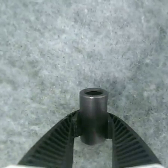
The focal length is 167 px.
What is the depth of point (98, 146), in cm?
13.5
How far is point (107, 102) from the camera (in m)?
0.12
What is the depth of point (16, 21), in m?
0.13
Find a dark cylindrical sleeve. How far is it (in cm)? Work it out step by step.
Pixel: (93, 104)
Endpoints: (93, 88), (93, 144)
Size in pixels = 144 - 88 = 56 px
Actual size ≈ 3.9 cm
Distance from the camera = focal length × actual size / size in pixels = 167 × 3.9 / 56 = 11.6 cm
